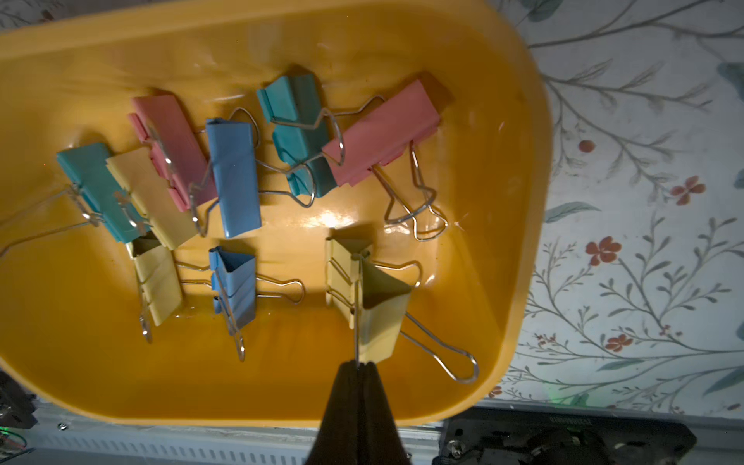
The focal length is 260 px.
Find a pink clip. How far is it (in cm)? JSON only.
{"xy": [159, 120], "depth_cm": 12.2}
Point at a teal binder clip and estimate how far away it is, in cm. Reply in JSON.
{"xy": [81, 162], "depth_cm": 13.3}
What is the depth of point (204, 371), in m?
0.161
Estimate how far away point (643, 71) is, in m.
0.119
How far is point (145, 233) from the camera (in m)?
0.152
